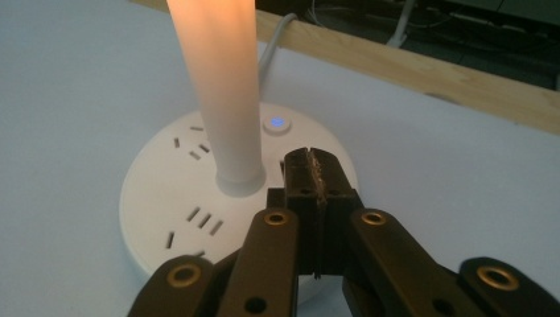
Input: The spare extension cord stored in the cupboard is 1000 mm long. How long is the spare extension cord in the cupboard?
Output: 1000 mm
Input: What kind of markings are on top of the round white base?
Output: Groups of short dark slots
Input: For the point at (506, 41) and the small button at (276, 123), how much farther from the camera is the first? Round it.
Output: 140 cm
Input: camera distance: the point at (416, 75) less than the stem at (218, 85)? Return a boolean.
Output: false
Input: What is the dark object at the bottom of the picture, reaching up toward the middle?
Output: It is your own black gripper, with its jaws closed together.
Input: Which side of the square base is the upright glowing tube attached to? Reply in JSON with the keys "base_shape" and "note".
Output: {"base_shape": "round", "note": "The base is round, not square, and the tube rises from its top."}
